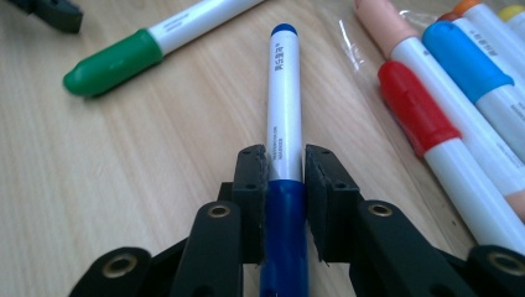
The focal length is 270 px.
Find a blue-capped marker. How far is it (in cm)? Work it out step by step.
Position in the image: (483, 83)
Edges: (470, 100), (502, 72)
Size in the image = sqrt((502 - 470)^2 + (100 - 72)^2) = 43 px
Actual size ≈ 1.7 cm
Distance = focal length * actual size / size in the image = 270 * 1.7 / 43 = 10.7 cm
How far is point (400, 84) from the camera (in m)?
0.12
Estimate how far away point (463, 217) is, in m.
0.10
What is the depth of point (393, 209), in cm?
6.5
